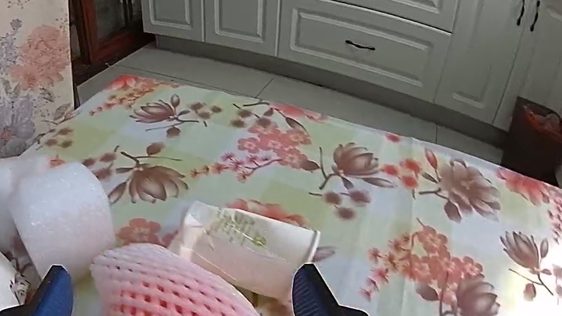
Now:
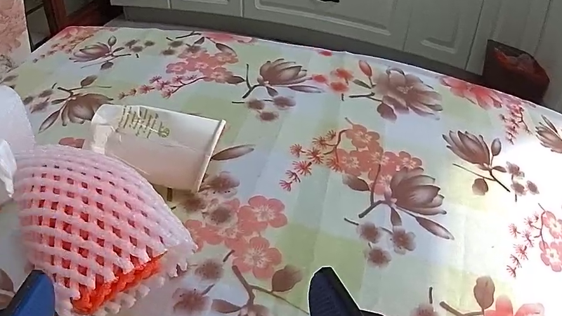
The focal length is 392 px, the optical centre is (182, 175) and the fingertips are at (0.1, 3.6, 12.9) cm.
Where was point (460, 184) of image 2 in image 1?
[513, 290]
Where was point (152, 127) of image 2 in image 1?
[247, 234]
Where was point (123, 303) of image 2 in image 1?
out of view
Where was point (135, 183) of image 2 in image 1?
[244, 314]
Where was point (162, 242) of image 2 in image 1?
out of view
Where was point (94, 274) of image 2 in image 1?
out of view
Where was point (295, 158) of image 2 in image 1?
[373, 264]
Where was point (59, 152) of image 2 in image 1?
[157, 265]
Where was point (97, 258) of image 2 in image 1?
out of view
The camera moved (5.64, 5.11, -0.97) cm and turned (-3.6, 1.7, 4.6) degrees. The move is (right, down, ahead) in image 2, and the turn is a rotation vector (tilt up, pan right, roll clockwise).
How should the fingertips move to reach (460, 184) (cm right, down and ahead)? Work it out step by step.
In image 1: (513, 290)
Lens distortion: too large to triangulate
Estimated depth ≈ 24.3 cm
Right of the camera ≈ 21.1 cm
Down from the camera ≈ 0.6 cm
Offset = (right, down, depth) − fingertips = (21.1, 0.6, 24.3) − (0.1, 3.6, 12.9) = (21.0, -3.0, 11.4) cm
Between the fingers? no
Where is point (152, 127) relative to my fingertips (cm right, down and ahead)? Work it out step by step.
In image 1: (247, 234)
Lens distortion: small
Without the rotation = (247, 234) rotated by (3.6, -1.7, -4.6) degrees = (238, 204)
Disparity in x = 238 − 152 = 86 px
Pixels from centre = 238 − 182 = 56 px
Depth = (focal length × move right − pixels from centre × move ahead) ÷ disparity = (392 × 5.64 − 56 × (-0.97)) ÷ 86 = (2210.88 − (-54.32)) ÷ 86 = 2265.2 ÷ 86 = 26.3 cm
Right of the camera = (x − centre x) × depth ÷ focal length = (152 − 182) × 26.3 ÷ 392 = -2.0 cm
Down from the camera = (y − centre y) × depth ÷ focal length = (127 − 175) × 26.3 ÷ 392 = -3.2 cm
Offset = (right, down, depth) − fingertips = (-2.0, -3.2, 26.3) − (0.1, 3.6, 12.9) = (-2.1, -6.8, 13.4) cm
Between the fingers? no
